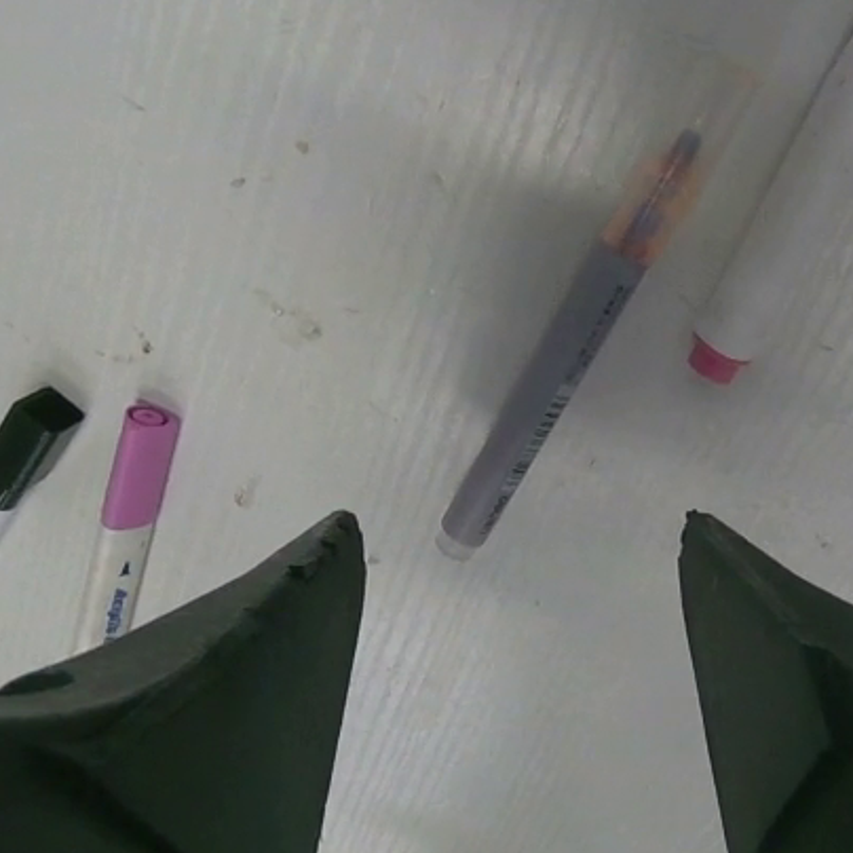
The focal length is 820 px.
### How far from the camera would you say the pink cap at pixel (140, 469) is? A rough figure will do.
20 cm

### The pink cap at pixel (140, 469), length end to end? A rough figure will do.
3 cm

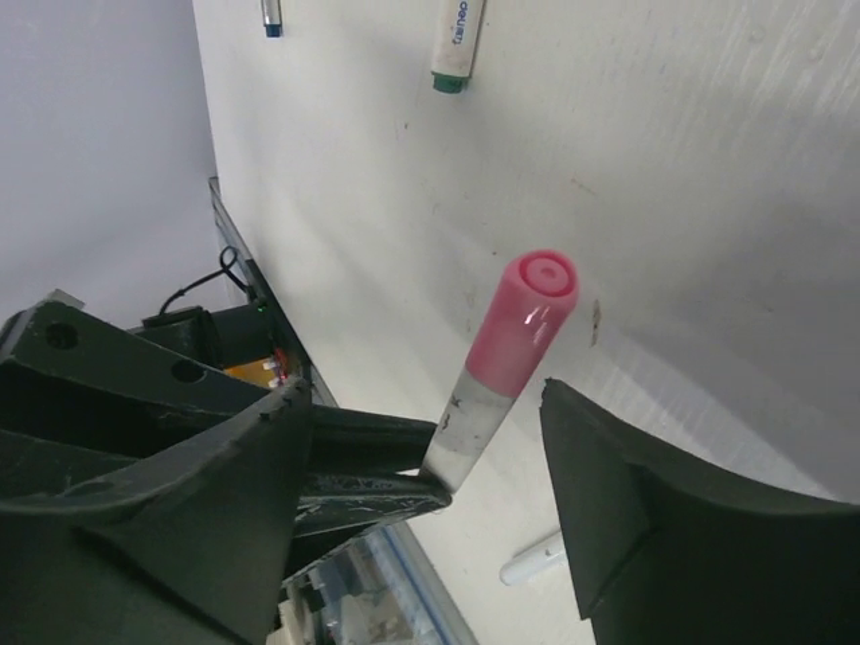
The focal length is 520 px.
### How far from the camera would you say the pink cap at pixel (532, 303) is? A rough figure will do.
9 cm

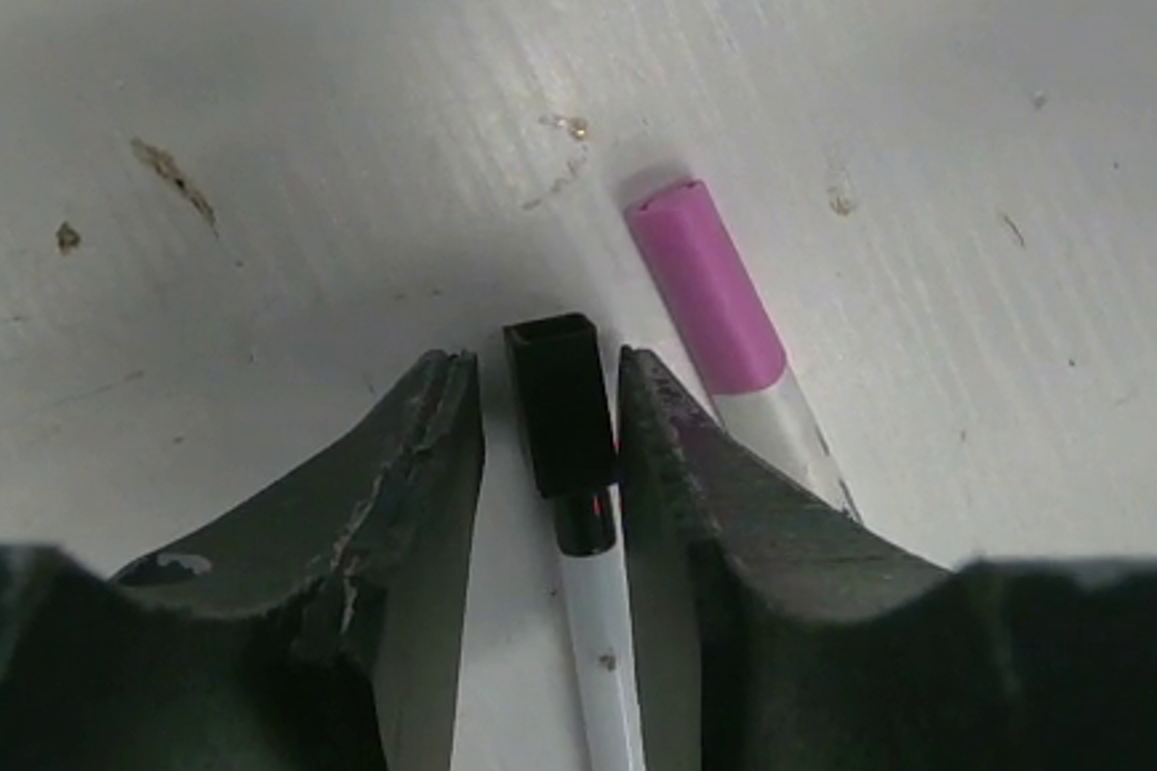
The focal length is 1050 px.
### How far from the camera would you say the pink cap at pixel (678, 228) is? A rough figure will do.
15 cm

